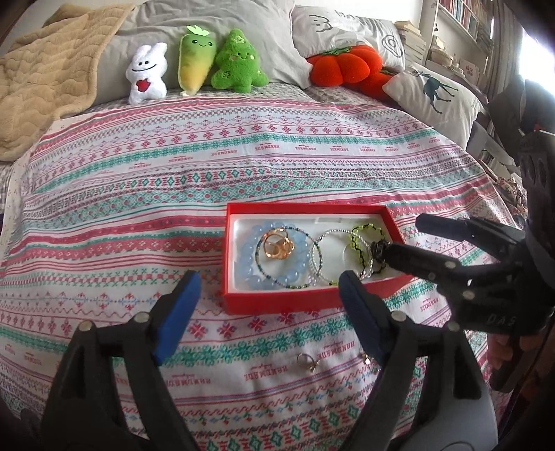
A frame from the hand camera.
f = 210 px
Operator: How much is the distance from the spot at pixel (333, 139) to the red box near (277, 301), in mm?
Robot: 332
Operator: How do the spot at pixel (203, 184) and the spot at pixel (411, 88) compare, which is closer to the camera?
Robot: spot at pixel (203, 184)
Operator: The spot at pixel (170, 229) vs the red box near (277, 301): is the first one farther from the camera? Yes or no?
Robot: yes
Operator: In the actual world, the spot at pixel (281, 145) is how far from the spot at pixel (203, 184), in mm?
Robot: 152
